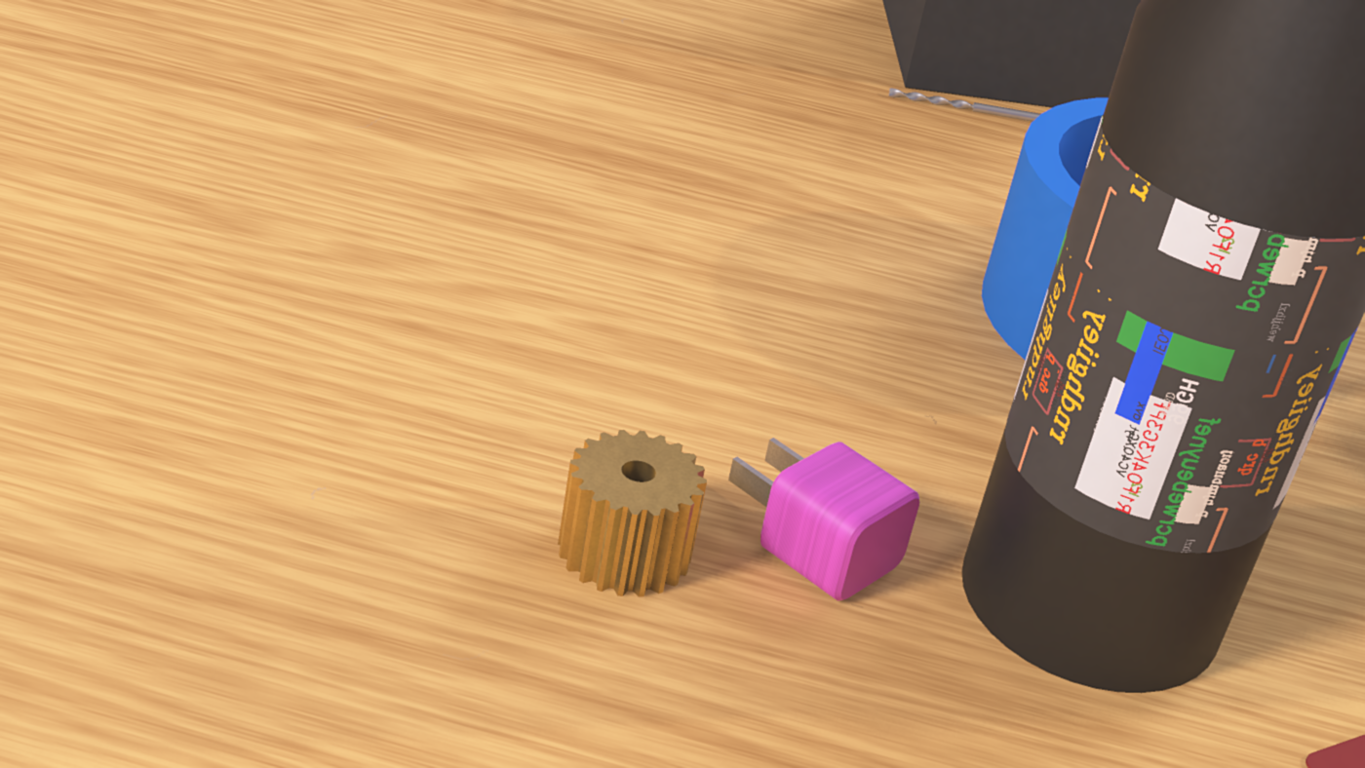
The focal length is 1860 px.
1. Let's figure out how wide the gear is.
2.9 centimetres
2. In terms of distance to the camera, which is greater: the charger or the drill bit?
the drill bit
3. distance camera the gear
38.9 centimetres
